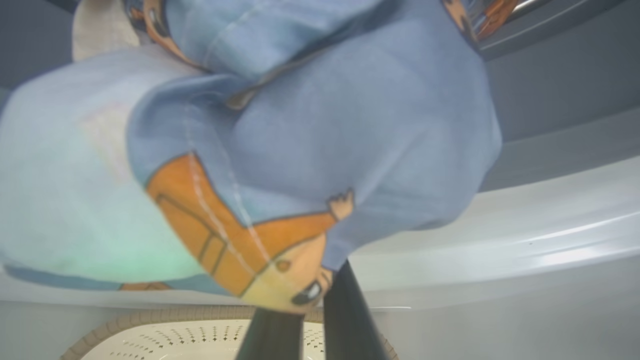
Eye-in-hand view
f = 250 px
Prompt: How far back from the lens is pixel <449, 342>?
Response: From where the picture was taken, pixel <449, 342> is about 15.6 in away.

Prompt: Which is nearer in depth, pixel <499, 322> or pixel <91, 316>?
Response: Between pixel <499, 322> and pixel <91, 316>, the one closer to the camera is pixel <91, 316>.

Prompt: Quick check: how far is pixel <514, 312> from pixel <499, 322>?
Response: Straight-line distance, pixel <514, 312> to pixel <499, 322>: 2.0 in.

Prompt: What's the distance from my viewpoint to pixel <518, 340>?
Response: The image puts pixel <518, 340> at a depth of 17.1 in.

